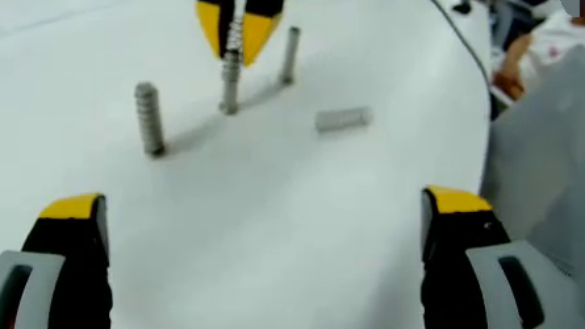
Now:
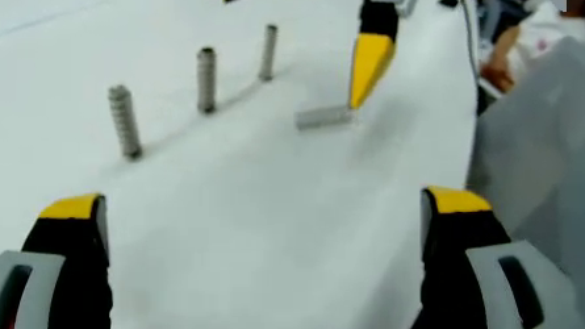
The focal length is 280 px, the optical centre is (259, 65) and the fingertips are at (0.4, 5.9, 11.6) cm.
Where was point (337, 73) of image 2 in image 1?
[355, 77]
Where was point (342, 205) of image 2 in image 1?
[360, 207]
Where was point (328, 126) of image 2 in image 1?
[347, 130]
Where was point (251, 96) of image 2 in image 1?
[272, 98]
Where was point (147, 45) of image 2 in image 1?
[167, 45]
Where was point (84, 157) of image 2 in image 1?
[104, 155]
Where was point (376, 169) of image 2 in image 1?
[392, 173]
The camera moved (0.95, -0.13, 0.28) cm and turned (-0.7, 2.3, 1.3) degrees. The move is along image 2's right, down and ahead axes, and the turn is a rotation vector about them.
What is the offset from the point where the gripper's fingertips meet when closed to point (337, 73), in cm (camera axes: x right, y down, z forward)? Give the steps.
Match in image 1: (355, 77)
Lens distortion: small
With the camera's turn undone = (355, 77) rotated by (0.7, -2.3, -1.3) degrees = (343, 71)
Disparity in x = 343 - 337 = 6 px, too small to triangulate
Estimated depth: about 31.7 cm
Right of the camera: about 9.0 cm
Down from the camera: about 0.8 cm
Offset = (right, down, depth) - fingertips = (9.0, 0.8, 31.7) - (0.4, 5.9, 11.6) = (8.6, -5.1, 20.1) cm
If I closed now, would that point be between the fingertips? no
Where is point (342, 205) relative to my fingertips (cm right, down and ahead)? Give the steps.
Match in image 1: (360, 207)
Lens distortion: too large to triangulate
Estimated depth: about 16.4 cm
Right of the camera: about 5.5 cm
Down from the camera: about 9.3 cm
Offset = (right, down, depth) - fingertips = (5.5, 9.3, 16.4) - (0.4, 5.9, 11.6) = (5.1, 3.4, 4.8) cm
If I closed now, would that point be between the fingertips? no
